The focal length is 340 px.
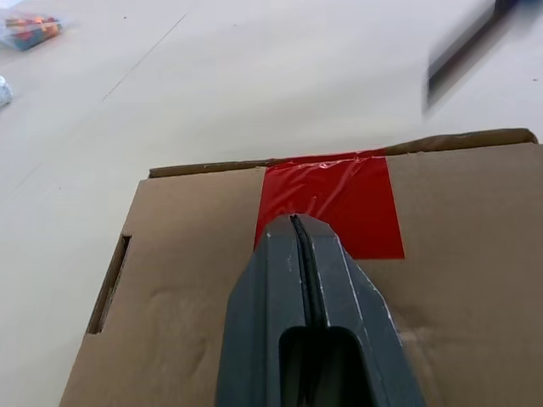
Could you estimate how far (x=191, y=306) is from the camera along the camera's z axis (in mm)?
97

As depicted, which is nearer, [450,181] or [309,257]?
[309,257]

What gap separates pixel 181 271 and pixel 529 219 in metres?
0.104

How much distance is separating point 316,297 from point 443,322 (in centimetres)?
4.1

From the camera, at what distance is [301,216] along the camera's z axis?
0.088 metres

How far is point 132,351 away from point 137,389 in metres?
0.011

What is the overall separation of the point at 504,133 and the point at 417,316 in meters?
0.073

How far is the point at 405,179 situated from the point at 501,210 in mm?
28

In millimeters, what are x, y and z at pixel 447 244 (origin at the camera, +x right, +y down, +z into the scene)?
(50, 11, 95)

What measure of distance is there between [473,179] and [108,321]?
122 mm

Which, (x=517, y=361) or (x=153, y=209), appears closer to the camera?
(x=517, y=361)

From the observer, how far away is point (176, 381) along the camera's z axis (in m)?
0.084

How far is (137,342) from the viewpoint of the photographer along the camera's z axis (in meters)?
0.095

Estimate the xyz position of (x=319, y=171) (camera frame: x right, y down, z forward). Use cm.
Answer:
(1.6, -1.1, 11.5)

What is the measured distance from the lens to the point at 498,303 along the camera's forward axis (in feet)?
0.274

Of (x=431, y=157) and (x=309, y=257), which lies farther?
(x=431, y=157)

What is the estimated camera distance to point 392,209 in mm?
103

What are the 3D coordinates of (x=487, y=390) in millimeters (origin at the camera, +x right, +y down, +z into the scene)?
(46, 40, 70)

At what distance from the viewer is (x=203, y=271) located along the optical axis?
0.344ft

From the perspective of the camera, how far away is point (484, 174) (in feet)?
0.341

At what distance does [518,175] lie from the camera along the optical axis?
10.2 cm
